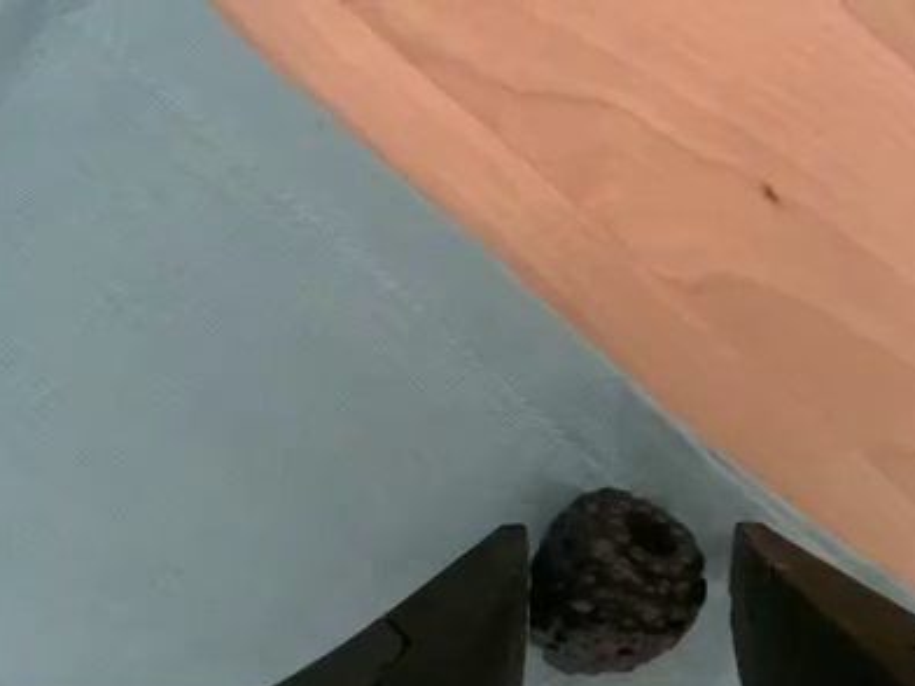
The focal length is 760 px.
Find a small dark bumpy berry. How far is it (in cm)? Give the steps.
Location: (615, 579)
Edges: (618, 491), (618, 670)
Size in the image = 670 − 491 = 179 px
True size ≈ 2.4 cm
Distance = focal length × true size / size in the image = 760 × 2.4 / 179 = 10.2 cm
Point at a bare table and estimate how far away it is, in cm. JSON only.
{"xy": [909, 278], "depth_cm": 11.2}
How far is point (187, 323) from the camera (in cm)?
11.0
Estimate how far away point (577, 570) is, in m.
0.099
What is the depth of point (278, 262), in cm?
10.9
